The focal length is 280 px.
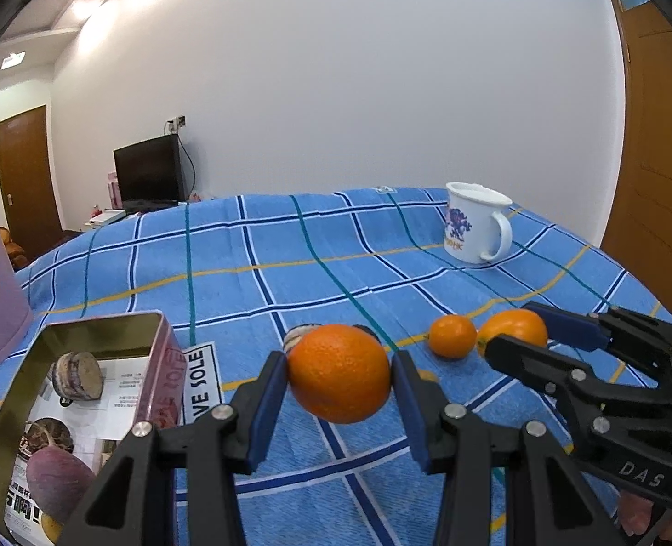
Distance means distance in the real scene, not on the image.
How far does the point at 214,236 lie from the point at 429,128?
43.23 inches

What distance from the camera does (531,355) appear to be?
9.5cm

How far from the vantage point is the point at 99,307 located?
242 mm

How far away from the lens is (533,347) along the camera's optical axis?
0.315 feet

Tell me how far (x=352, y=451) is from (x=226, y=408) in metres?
0.100

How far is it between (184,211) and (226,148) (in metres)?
1.297

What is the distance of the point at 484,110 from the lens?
36.88 inches

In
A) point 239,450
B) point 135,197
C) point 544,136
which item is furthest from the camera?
point 135,197

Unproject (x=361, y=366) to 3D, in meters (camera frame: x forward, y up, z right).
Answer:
(0.104, -0.036, 0.010)

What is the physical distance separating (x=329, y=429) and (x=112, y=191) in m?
2.540

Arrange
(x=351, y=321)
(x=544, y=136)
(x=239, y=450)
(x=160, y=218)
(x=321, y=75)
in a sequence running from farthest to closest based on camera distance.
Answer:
1. (x=321, y=75)
2. (x=544, y=136)
3. (x=160, y=218)
4. (x=351, y=321)
5. (x=239, y=450)

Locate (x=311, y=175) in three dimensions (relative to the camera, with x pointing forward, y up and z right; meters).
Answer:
(1.347, 0.490, -0.123)

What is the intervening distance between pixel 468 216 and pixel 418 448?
32.5 cm

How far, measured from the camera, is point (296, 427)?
152 millimetres

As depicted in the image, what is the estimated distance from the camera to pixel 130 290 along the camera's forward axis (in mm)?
264

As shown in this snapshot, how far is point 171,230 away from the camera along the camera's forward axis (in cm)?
32.3

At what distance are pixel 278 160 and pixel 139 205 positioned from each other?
45.37 inches

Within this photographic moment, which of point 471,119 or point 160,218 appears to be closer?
point 160,218

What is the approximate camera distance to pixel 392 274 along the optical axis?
0.319 metres

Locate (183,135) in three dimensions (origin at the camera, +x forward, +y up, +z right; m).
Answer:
(1.433, 0.877, -0.958)

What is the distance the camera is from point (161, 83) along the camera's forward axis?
1285 millimetres

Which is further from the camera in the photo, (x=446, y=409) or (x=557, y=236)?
(x=557, y=236)
